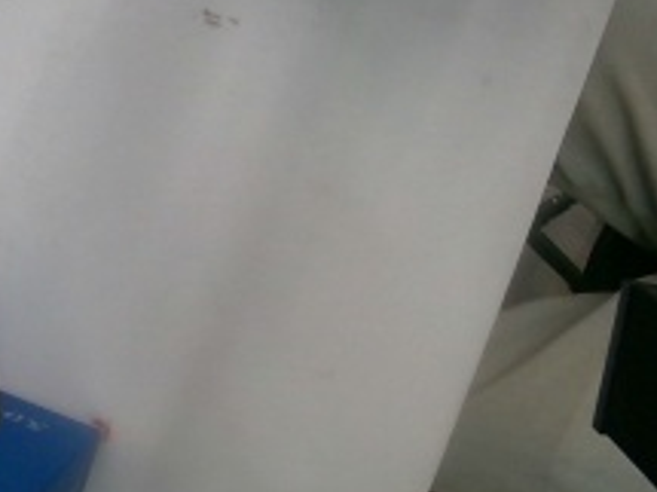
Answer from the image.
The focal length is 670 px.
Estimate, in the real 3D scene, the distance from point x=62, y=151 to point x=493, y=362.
31.1cm.

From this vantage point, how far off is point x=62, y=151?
28.4cm.

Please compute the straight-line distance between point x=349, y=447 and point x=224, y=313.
8.2cm.

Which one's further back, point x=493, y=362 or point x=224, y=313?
Point x=493, y=362.

